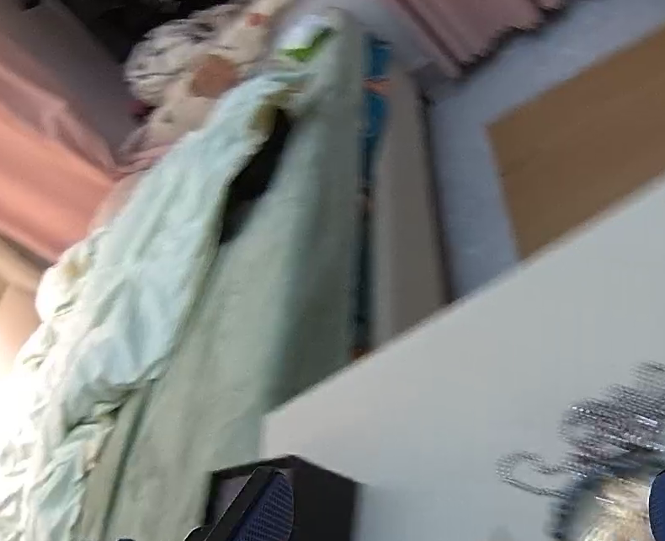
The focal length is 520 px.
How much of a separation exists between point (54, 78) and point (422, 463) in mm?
2104

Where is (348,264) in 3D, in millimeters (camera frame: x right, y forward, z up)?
(21, 715, 9)

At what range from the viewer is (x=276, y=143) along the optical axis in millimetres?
880

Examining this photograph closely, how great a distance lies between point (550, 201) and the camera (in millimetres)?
987

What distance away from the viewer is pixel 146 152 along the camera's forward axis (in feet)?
6.415

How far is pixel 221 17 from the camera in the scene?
205.1 centimetres

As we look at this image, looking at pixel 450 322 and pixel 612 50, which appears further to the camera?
pixel 612 50

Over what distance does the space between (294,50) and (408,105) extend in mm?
359

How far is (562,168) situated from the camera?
101.3 cm

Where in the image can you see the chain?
(615,425)

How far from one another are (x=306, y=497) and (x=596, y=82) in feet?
3.893

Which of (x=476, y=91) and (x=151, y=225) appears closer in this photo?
(x=151, y=225)

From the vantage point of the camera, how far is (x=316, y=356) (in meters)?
0.569

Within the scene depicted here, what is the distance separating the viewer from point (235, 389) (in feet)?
1.773

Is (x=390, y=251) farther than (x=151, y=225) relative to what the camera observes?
No

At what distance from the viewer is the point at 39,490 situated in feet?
3.034

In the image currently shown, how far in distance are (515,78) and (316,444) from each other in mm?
1323

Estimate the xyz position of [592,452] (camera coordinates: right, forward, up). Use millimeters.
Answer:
(121, 213, -86)
